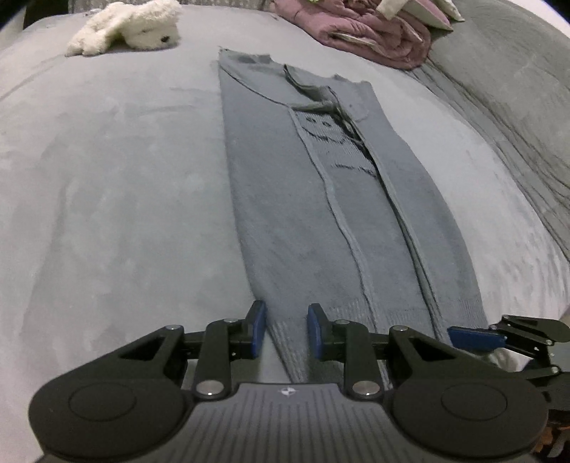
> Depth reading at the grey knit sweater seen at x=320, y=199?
About 9.5 inches.
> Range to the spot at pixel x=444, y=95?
About 31.2 inches.
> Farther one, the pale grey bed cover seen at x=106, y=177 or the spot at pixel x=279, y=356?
The pale grey bed cover seen at x=106, y=177.
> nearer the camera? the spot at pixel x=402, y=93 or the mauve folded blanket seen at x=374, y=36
The spot at pixel x=402, y=93.
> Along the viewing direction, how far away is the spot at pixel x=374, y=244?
About 9.1 inches.
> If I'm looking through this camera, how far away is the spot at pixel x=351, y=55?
About 30.6 inches.
